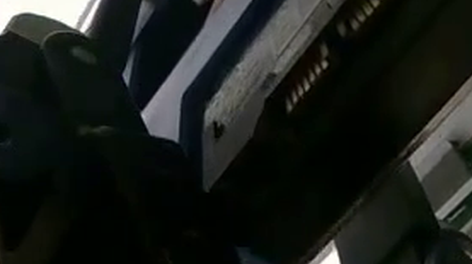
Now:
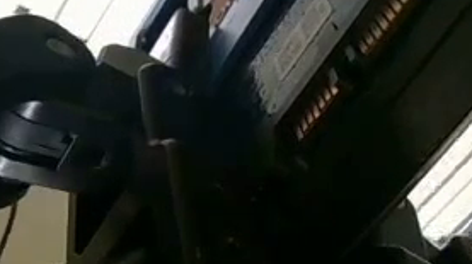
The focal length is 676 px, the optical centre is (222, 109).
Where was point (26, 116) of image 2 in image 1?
moved
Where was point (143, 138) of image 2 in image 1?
on the gripper
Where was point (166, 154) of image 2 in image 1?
on the gripper
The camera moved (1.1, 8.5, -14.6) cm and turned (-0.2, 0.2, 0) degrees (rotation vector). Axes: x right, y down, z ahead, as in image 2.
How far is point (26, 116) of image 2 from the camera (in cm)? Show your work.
In image 1: it moved, so can't triangulate
Depth ≈ 10.0 cm
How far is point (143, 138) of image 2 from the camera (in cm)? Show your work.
In image 1: it moves with the camera, so can't triangulate
Depth ≈ 10.6 cm
